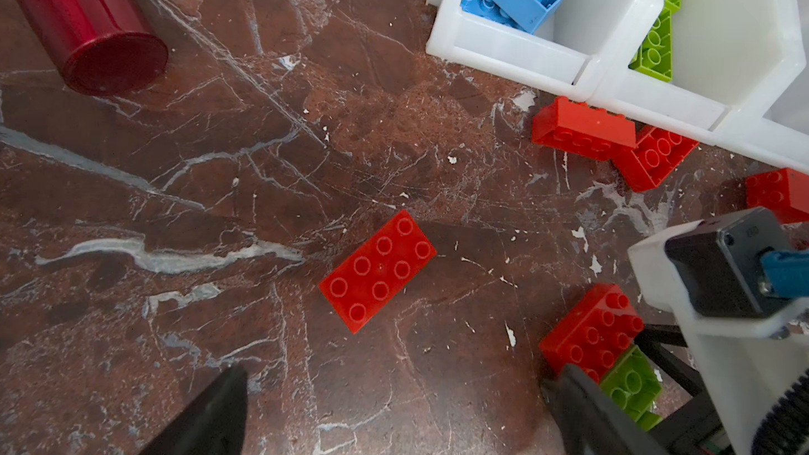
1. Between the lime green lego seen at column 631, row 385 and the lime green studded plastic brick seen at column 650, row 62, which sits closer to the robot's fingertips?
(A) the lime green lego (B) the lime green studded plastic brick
A
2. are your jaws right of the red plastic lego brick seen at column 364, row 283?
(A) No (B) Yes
B
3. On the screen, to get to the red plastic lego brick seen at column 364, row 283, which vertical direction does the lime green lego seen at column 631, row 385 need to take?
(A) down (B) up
B
